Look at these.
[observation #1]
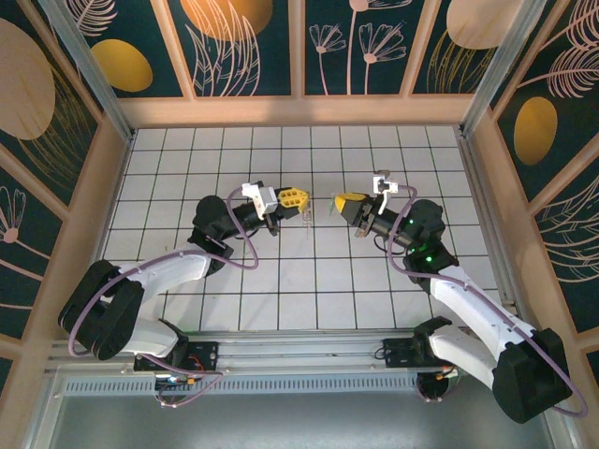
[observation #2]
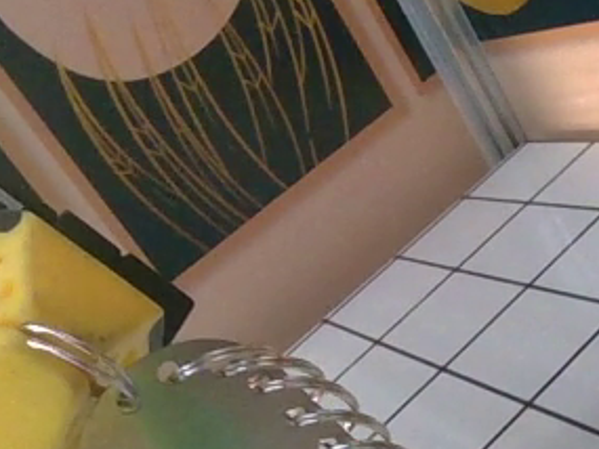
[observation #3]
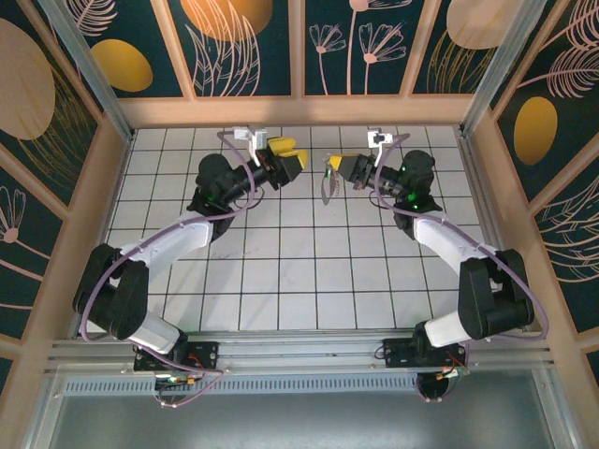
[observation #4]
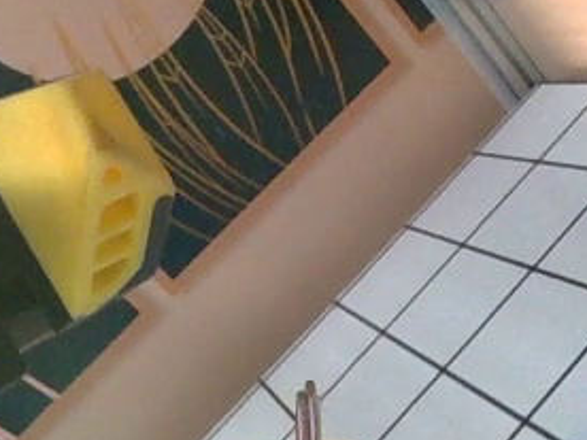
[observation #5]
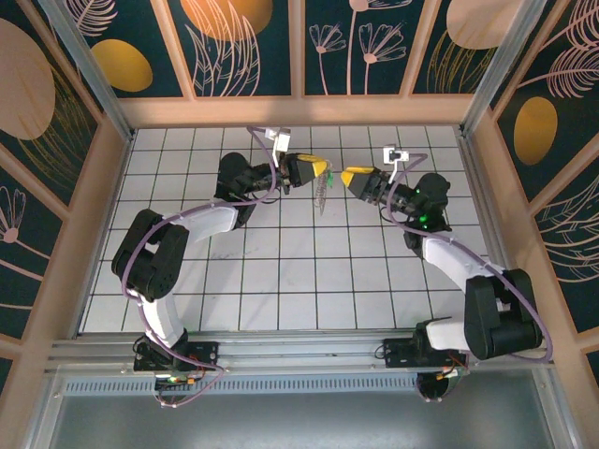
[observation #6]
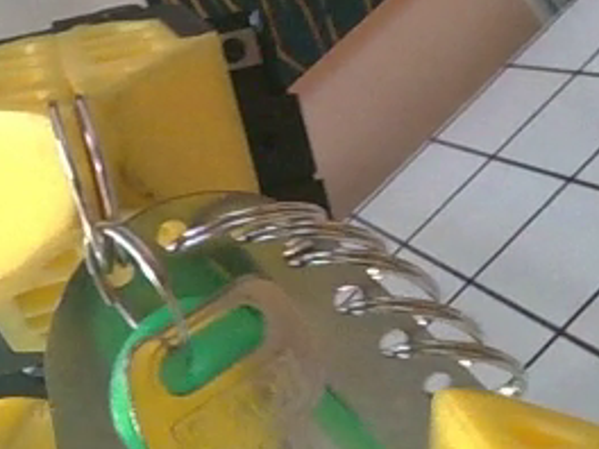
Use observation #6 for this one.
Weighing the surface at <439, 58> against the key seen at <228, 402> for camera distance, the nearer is the key seen at <228, 402>.
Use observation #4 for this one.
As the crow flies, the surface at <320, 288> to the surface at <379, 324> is 14 cm.
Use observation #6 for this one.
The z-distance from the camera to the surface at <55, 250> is 11 cm.
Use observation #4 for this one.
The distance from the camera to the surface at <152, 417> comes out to 80 cm.
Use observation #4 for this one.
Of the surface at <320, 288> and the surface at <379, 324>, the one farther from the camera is the surface at <320, 288>.
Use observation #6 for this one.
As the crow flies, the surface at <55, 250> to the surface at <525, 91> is 70 cm.
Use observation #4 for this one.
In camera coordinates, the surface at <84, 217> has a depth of 17 cm.
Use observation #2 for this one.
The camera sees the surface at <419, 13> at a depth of 89 cm.
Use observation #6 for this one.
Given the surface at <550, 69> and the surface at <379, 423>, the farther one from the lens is the surface at <550, 69>.
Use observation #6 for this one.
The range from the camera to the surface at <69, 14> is 19 cm.
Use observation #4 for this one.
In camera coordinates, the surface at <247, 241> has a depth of 82 cm.
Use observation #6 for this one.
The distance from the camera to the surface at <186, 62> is 13 cm.
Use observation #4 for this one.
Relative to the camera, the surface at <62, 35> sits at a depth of 74 cm.
